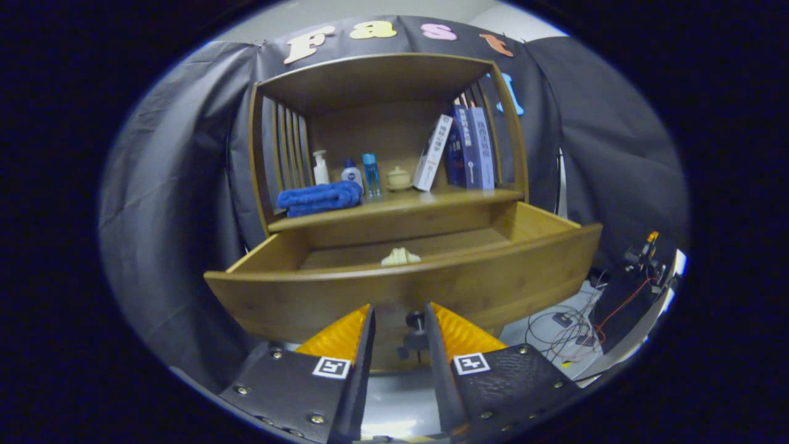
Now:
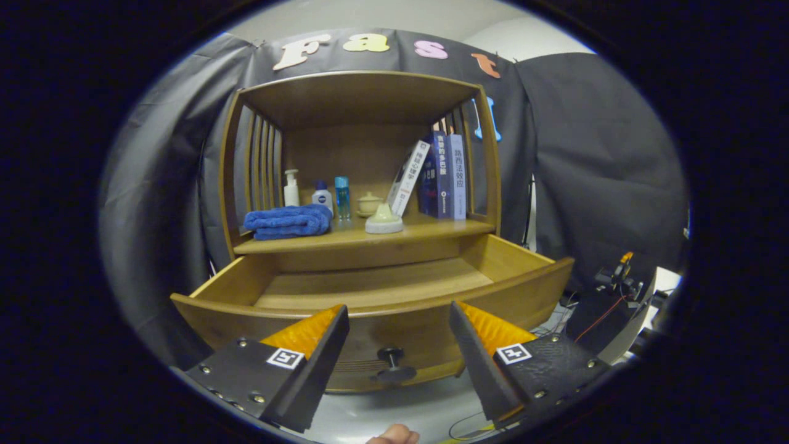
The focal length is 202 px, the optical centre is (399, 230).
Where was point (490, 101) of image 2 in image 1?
[507, 77]
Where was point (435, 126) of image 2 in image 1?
[456, 101]
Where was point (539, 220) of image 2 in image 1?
[569, 194]
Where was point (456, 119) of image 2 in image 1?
[475, 93]
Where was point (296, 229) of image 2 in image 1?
[328, 203]
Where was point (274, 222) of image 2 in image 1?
[306, 198]
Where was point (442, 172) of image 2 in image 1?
[468, 144]
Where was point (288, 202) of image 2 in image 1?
[319, 181]
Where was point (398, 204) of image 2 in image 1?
[426, 176]
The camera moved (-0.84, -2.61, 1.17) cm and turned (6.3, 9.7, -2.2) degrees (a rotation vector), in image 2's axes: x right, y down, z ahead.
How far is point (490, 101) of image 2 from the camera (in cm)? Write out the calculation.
Match in image 1: (507, 77)
Lens distortion: too large to triangulate
Depth ≈ 74.0 cm
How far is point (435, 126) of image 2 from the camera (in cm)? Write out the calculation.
Match in image 1: (456, 101)
Lens distortion: too large to triangulate
Depth ≈ 63.0 cm
